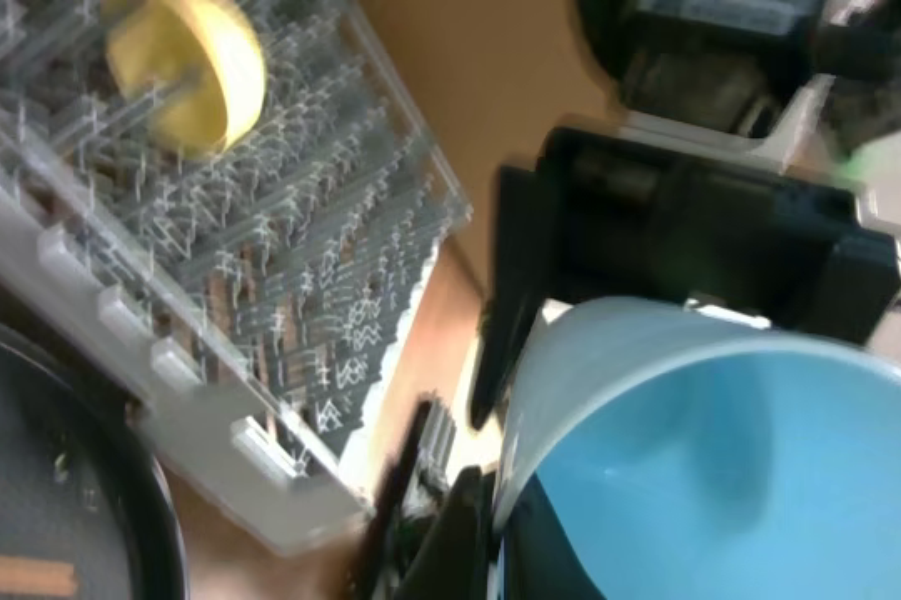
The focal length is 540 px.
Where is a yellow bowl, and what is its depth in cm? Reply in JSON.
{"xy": [184, 39], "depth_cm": 35.6}
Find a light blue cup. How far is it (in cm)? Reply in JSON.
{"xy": [761, 469], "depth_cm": 13.2}
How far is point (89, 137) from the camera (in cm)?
30.2
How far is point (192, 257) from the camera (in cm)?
41.9
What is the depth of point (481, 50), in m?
0.73
